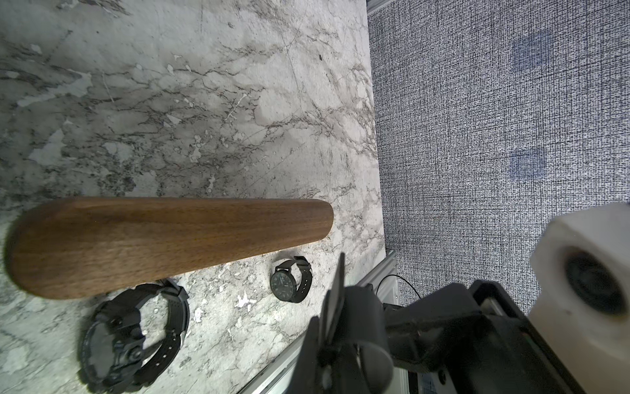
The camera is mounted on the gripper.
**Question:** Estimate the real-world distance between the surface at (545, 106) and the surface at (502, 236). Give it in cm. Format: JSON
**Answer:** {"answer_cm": 29.2}

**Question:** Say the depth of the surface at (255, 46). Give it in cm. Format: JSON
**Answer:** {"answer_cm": 30.5}

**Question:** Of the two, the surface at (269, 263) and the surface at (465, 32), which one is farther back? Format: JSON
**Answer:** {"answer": "surface at (465, 32)"}

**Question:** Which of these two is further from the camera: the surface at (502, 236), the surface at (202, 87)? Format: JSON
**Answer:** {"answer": "surface at (502, 236)"}

